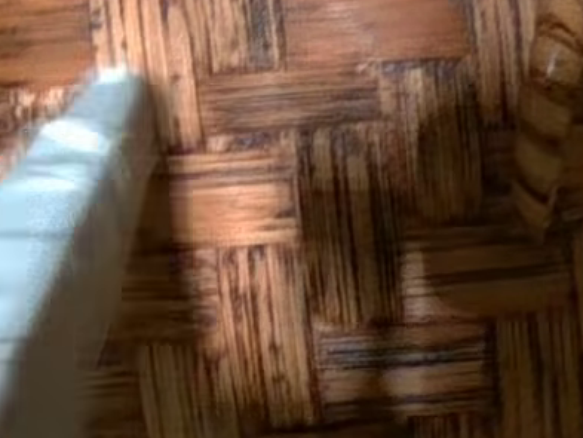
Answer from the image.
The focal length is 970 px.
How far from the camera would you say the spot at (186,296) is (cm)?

13.8 centimetres.

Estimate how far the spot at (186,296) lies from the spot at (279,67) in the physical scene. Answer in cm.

3.4 centimetres.

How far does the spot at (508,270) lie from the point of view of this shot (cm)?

13.3 centimetres.

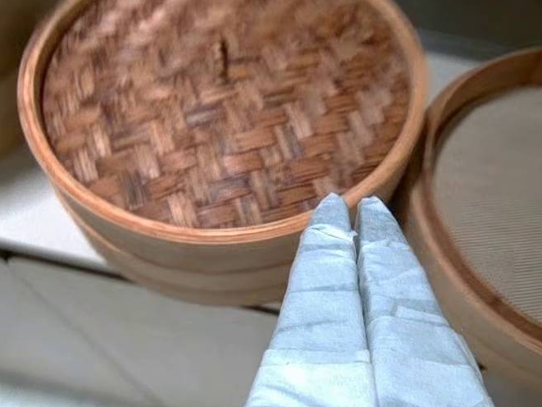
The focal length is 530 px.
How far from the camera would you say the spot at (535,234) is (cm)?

37.6 centimetres.

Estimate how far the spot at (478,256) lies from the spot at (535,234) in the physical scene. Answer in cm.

4.9 centimetres.

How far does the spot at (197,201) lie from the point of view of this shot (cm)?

32.3 centimetres.

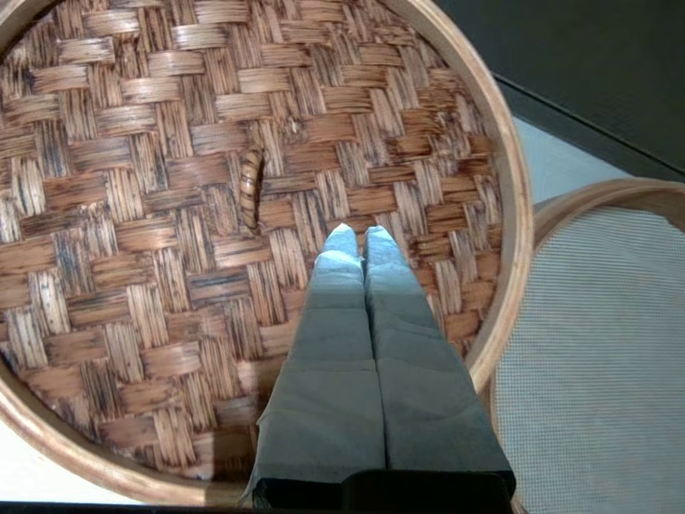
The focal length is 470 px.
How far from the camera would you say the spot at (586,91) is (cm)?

37.6 centimetres.

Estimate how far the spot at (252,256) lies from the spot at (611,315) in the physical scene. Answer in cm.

25.7 centimetres.

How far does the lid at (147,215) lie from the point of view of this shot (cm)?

19.0 centimetres.

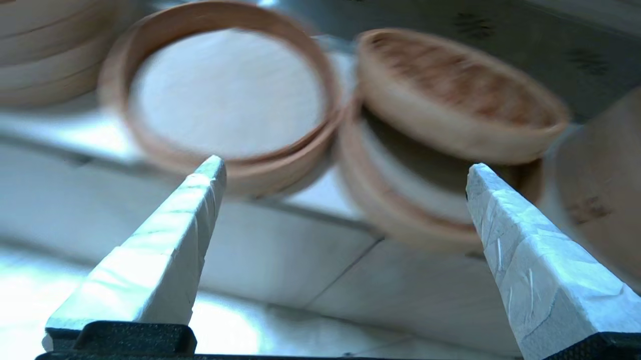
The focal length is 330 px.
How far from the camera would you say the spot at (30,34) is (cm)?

32.4 centimetres.

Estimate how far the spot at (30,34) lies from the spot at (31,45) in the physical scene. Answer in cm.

1.1 centimetres.

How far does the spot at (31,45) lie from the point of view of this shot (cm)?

33.1 centimetres.

